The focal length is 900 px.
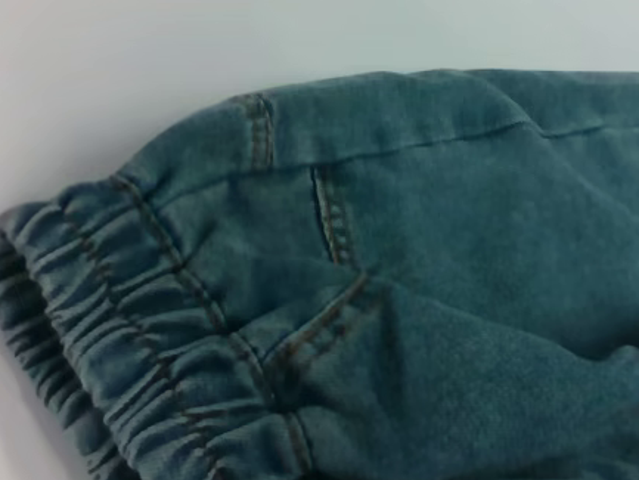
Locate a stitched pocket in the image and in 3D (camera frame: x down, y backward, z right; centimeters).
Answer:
[332, 310], at (2.1, -26.4, 0.4)

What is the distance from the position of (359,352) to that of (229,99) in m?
0.101

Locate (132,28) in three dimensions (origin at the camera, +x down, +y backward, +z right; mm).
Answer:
(-77, -330, -68)

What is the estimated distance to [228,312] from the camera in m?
0.257

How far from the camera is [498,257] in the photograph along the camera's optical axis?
33.7 centimetres

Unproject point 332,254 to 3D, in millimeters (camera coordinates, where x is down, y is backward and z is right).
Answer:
(5, -299, 4)

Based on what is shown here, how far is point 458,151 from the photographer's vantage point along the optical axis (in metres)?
0.354

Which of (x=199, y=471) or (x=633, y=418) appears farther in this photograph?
(x=633, y=418)

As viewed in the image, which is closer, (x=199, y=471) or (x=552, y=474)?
(x=199, y=471)

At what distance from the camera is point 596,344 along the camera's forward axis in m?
0.336

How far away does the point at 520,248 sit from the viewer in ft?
1.127

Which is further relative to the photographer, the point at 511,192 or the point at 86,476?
the point at 511,192

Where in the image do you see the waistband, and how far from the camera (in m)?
(155,371), 0.240 m

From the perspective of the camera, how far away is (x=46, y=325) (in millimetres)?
241

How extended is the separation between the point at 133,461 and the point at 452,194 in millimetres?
167

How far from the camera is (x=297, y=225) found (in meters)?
0.297

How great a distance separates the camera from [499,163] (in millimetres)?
362

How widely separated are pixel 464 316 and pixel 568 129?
0.162 m

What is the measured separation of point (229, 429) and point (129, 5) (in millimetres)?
174
